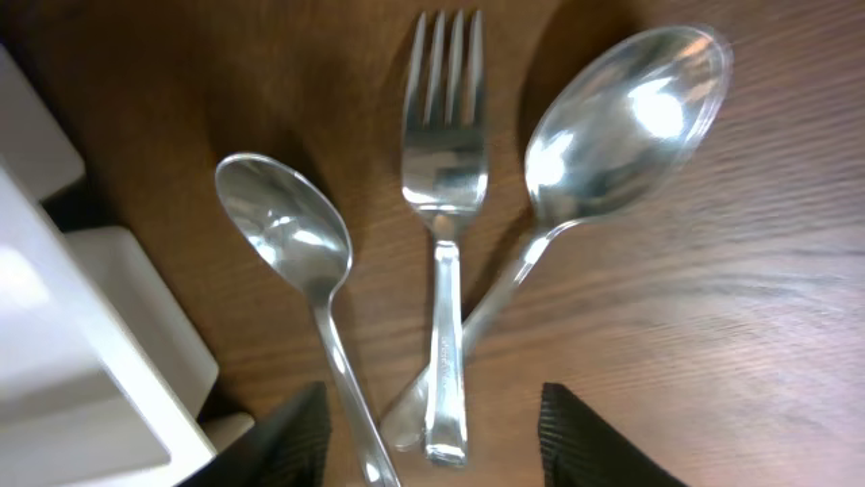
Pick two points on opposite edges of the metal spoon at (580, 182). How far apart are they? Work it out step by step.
Real size ≈ 3.4 cm
Edge pixels: (535, 132), (609, 214)
Apparent size = sqrt((609 - 535)^2 + (214 - 132)^2) = 110 px
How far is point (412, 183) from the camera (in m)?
0.142
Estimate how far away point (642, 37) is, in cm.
11.2
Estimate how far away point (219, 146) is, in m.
0.163
